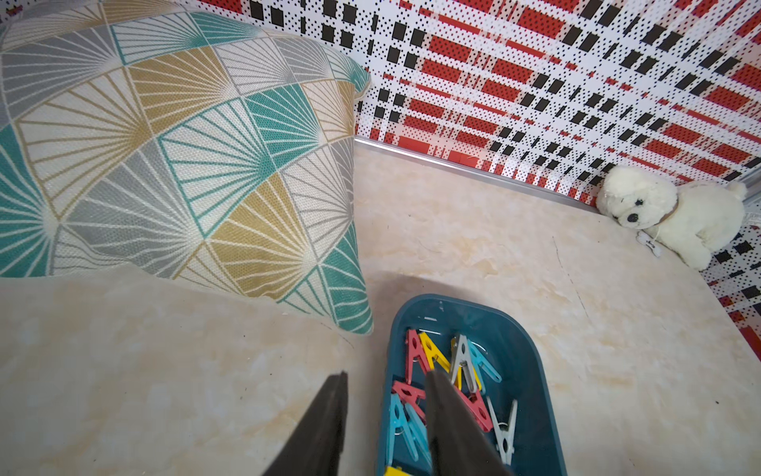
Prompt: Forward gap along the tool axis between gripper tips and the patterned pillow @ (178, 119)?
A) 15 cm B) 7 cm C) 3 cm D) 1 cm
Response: A

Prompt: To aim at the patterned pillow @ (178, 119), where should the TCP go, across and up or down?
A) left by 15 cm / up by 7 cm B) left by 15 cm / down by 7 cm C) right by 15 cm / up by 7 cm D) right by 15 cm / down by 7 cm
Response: A

